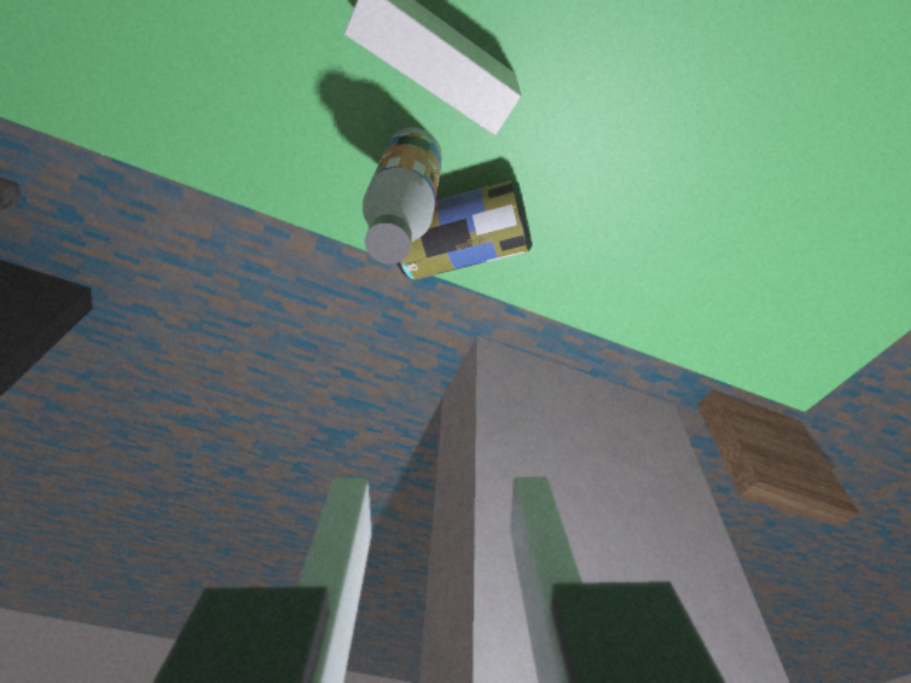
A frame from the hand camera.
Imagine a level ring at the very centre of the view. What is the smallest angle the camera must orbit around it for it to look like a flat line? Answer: 51 degrees
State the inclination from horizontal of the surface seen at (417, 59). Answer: 0 degrees
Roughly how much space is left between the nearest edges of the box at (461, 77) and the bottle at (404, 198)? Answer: 4.6 cm
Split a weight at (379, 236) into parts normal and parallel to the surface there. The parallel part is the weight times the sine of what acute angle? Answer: 0 degrees
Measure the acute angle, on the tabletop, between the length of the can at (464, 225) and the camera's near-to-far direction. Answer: 70 degrees
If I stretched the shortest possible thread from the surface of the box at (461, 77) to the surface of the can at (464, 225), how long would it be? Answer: 5.3 cm
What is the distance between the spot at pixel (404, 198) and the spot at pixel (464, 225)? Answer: 9.8 cm
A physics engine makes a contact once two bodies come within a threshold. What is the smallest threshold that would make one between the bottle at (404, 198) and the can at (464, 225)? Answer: 0.8 cm
